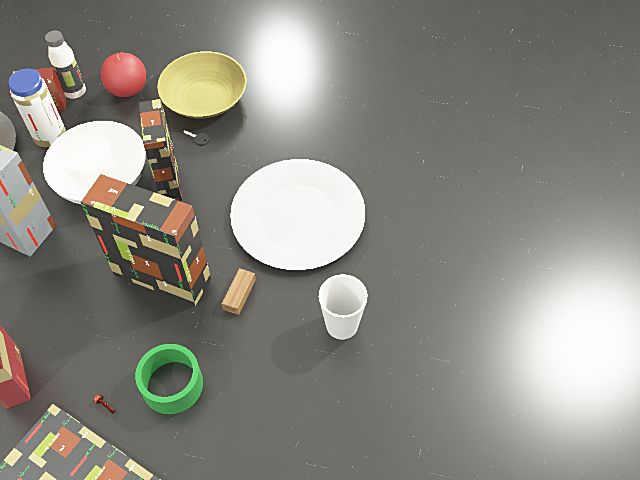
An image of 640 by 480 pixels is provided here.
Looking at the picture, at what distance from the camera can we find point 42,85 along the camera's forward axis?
1345 millimetres

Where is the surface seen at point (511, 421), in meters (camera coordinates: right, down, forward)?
(0.283, 0.268, 1.151)

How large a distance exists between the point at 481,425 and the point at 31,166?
0.91m

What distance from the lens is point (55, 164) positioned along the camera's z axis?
137.6 centimetres

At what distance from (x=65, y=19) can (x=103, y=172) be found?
1.416 ft

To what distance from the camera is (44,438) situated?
112.7 cm

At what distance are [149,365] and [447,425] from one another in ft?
1.49

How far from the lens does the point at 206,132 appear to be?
145.8 cm

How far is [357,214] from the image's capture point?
1338 millimetres

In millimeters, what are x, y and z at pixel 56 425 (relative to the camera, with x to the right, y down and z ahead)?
(-385, 271, 1137)

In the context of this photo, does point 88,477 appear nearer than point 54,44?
Yes

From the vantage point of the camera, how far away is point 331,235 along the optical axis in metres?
1.32

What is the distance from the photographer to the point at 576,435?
1138 mm

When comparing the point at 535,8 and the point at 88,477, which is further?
the point at 535,8

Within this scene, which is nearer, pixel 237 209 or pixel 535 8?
pixel 237 209

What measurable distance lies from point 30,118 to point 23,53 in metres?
0.28

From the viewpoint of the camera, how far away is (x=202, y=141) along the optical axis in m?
1.44
